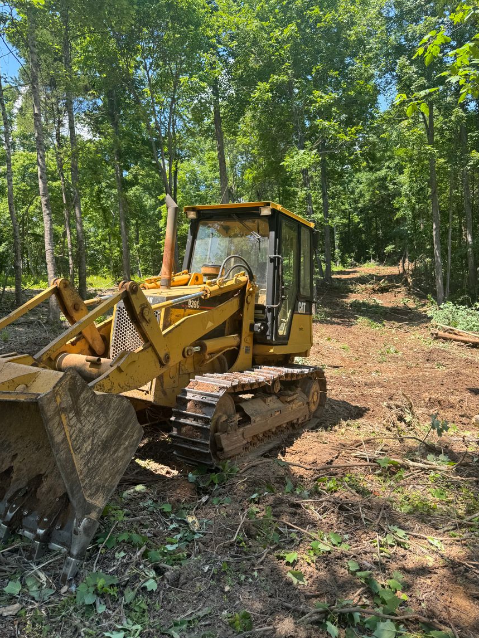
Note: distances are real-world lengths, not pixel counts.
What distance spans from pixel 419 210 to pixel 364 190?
12.8m

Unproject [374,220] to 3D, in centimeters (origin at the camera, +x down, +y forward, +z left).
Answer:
(-897, 3971, -1225)

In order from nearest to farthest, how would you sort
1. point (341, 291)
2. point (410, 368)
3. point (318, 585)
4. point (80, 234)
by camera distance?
point (318, 585) → point (410, 368) → point (80, 234) → point (341, 291)

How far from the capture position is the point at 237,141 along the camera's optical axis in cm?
2016

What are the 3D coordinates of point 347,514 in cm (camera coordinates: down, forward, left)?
(165, 370, -91)

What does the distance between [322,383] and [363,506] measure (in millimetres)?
3073

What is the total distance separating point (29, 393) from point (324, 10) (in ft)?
69.7

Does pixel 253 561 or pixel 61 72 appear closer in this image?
pixel 253 561

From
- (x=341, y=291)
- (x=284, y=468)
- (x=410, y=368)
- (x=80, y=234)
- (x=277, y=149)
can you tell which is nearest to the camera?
(x=284, y=468)

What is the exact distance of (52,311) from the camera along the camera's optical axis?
34.3ft

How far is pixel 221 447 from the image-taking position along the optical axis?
4.21 m

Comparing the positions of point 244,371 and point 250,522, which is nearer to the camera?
point 250,522

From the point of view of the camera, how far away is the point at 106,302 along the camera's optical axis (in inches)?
139

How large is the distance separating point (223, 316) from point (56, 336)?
6.04 m

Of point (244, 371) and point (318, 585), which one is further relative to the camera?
point (244, 371)

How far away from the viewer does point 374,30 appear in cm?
1837

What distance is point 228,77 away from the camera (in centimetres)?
1890

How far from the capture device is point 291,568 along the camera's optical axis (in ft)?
9.98

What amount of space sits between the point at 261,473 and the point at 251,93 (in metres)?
17.9

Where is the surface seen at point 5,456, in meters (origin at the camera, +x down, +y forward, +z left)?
(1.06, 3.38, 1.80)

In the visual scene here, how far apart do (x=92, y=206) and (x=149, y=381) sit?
21368mm

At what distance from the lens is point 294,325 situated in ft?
20.7

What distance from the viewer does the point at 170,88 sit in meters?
17.6
